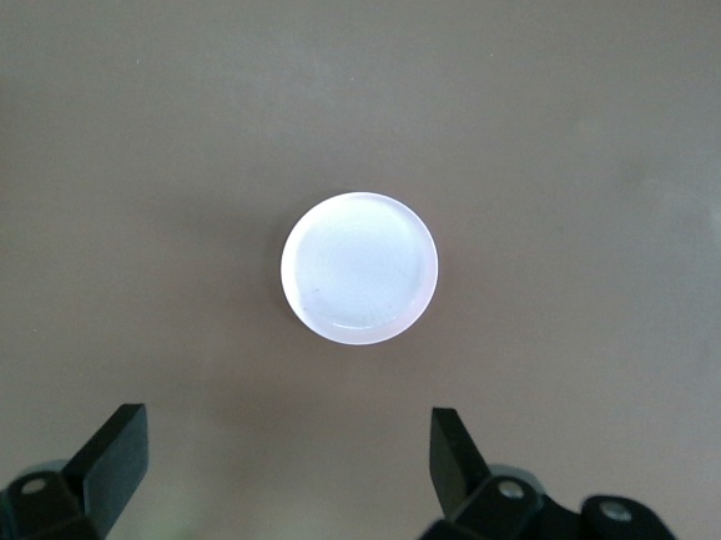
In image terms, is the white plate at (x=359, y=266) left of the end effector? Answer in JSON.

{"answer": false}

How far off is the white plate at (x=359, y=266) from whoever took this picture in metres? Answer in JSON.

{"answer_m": 0.58}

